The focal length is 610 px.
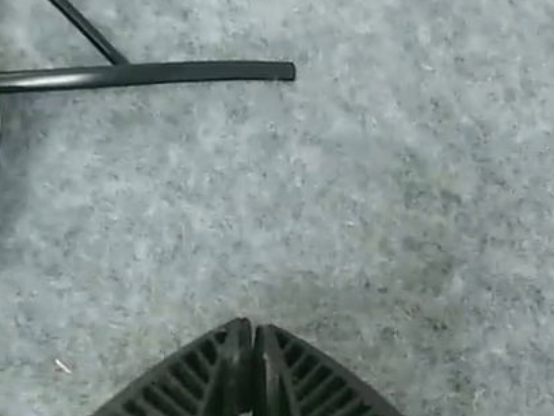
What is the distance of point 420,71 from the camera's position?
192mm

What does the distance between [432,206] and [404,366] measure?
47 millimetres

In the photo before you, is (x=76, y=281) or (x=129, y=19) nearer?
(x=76, y=281)

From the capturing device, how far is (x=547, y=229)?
185 mm

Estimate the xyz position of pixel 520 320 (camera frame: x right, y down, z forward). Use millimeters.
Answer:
(69, 32, 173)

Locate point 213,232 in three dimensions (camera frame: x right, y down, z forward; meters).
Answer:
(-0.017, 0.006, 0.162)

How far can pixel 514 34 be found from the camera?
0.206 metres

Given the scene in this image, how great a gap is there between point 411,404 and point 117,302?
80 mm

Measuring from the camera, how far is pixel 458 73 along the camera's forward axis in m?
0.195

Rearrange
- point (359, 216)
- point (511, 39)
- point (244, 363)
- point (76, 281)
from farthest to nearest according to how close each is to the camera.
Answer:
point (511, 39)
point (359, 216)
point (76, 281)
point (244, 363)

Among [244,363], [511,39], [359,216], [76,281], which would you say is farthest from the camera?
[511,39]

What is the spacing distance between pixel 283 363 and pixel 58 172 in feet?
0.261

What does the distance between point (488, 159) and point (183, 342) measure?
10.6cm

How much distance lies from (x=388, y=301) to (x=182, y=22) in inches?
3.85

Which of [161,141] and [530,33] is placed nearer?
[161,141]

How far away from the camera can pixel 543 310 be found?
0.176 metres

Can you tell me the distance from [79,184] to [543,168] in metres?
0.138

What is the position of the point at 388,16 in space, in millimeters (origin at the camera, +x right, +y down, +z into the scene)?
(35, -60, 196)

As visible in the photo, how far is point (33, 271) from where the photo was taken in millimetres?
149

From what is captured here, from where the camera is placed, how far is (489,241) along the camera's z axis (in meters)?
0.179

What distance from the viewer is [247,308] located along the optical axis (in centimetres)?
15.7

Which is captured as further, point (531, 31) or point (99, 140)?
point (531, 31)

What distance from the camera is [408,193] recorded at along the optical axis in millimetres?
178
